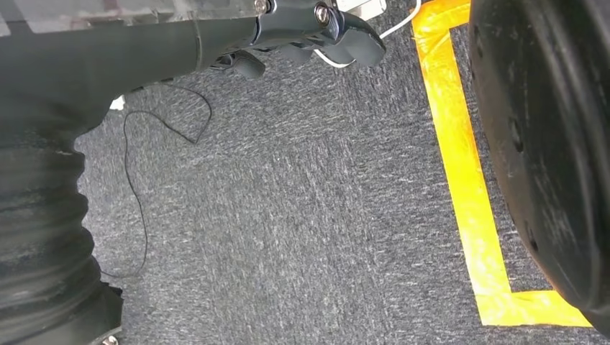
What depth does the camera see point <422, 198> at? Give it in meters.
0.591 metres

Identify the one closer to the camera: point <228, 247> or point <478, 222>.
point <478, 222>

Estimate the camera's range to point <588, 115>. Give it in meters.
0.072 metres

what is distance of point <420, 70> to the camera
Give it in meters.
0.574 metres

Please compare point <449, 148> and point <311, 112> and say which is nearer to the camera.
point <449, 148>

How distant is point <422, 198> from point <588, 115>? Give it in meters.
0.547 metres

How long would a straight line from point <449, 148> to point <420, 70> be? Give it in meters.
0.153 metres

